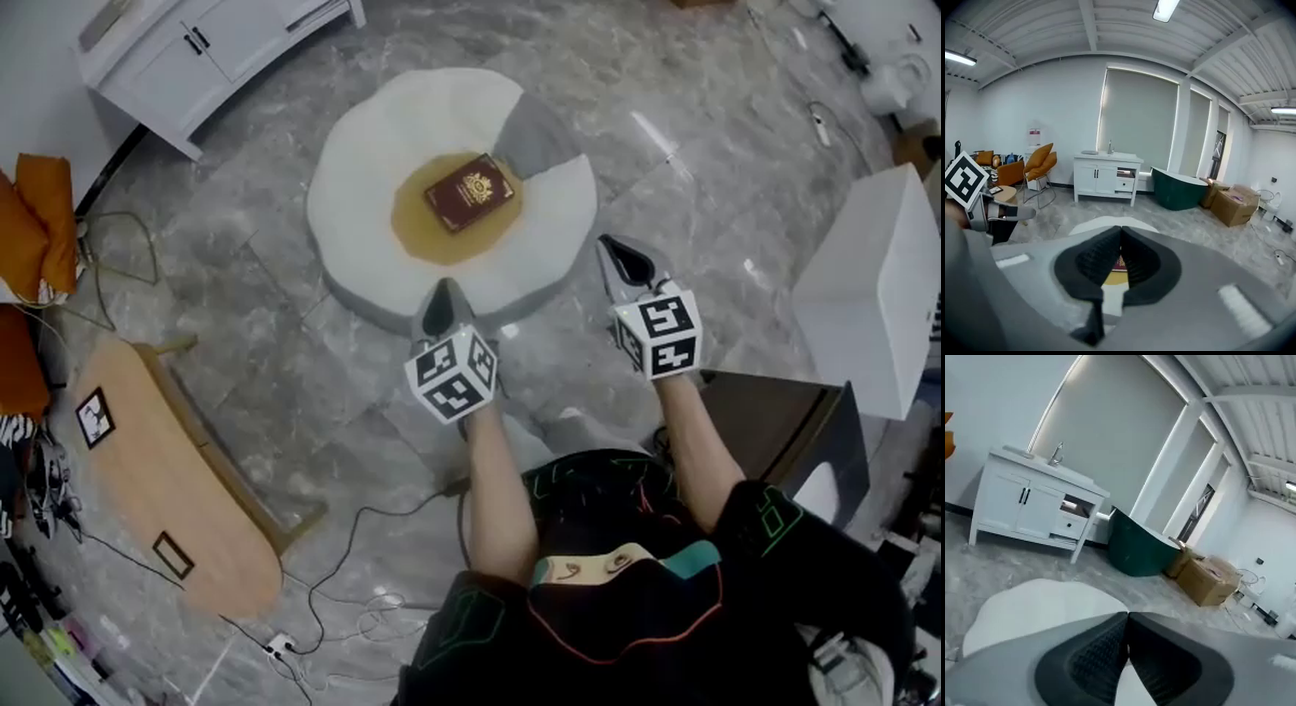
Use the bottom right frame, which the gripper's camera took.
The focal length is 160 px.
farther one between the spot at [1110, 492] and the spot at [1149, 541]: spot at [1110, 492]
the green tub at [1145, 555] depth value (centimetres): 173
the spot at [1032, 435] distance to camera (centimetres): 132
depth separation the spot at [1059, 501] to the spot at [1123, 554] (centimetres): 50
